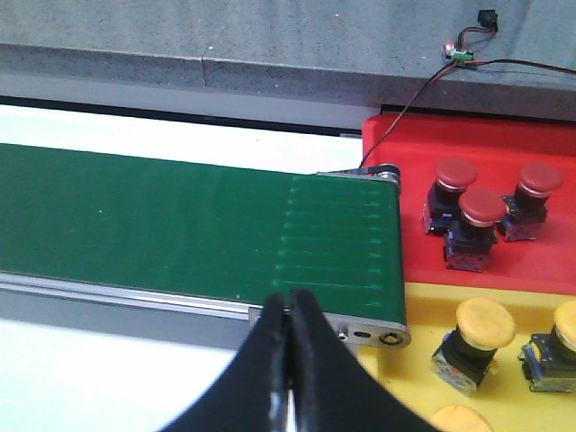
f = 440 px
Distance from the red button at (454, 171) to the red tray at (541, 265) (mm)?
125
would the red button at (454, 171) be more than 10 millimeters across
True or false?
True
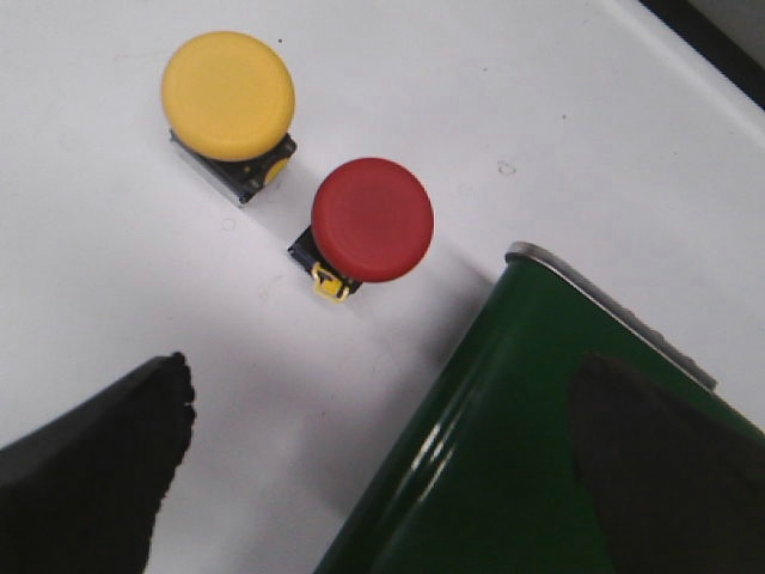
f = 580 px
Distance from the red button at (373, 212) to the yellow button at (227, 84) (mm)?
56
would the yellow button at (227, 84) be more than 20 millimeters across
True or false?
True
